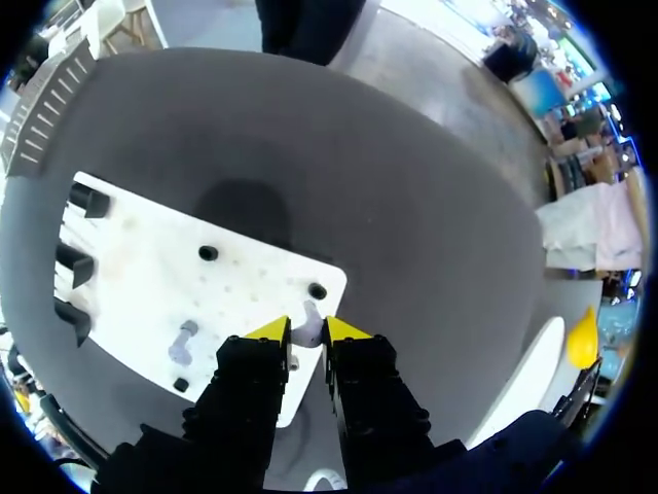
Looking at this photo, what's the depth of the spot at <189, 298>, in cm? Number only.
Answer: 13.7
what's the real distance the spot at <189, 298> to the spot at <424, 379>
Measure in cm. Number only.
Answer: 22.8
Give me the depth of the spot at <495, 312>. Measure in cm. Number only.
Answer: 18.6
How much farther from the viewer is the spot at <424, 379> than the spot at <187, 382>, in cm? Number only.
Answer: 3.7
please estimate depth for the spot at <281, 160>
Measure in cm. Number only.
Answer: 15.7
